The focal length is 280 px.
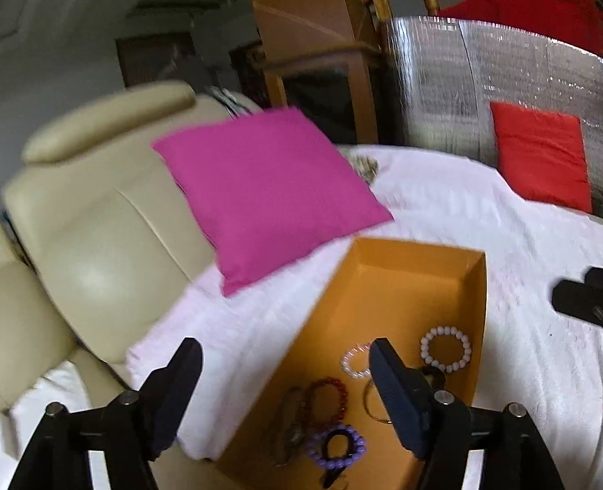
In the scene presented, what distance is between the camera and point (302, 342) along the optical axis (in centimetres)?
30.4

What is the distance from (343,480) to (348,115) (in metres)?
1.04

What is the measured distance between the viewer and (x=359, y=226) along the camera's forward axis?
1.826 ft

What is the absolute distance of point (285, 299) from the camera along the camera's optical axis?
0.43 meters

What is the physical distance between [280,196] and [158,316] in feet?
1.01

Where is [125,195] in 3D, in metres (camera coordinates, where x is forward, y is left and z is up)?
(0.469, 0.349, 0.107)

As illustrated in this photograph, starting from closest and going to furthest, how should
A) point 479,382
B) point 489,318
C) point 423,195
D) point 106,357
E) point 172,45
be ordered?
point 479,382, point 489,318, point 106,357, point 423,195, point 172,45

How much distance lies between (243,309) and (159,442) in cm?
38.0

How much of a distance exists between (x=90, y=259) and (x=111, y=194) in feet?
0.50

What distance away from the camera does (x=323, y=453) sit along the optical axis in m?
0.22

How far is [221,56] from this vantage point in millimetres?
3988

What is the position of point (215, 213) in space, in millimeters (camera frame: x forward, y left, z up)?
(461, 146, 56)

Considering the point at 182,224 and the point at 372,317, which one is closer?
the point at 372,317

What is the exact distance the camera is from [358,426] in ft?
0.78

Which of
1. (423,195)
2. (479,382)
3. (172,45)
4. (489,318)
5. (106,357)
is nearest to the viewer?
(479,382)

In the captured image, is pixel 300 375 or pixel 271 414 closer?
pixel 271 414

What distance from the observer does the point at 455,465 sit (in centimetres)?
4.2

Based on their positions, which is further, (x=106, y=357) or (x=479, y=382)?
(x=106, y=357)

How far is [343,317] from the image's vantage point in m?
0.37

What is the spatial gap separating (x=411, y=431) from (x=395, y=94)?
118.8 cm

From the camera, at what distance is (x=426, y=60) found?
0.82 m

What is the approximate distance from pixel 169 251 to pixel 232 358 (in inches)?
9.52

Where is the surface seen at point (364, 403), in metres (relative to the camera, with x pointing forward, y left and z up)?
(0.259, -0.072, -0.169)
